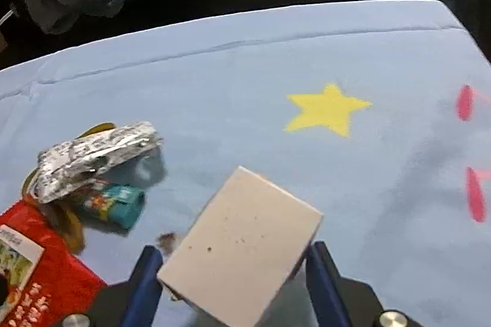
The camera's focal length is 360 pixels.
To bring the red snack wrapper to the horizontal middle of the image, push it to the right.
For the white box seen at (252, 232) to get to the red snack wrapper, it must be dragged across the image to the left.
Toward the red snack wrapper, the white box seen at (252, 232) must move in the image in this vertical direction: down.
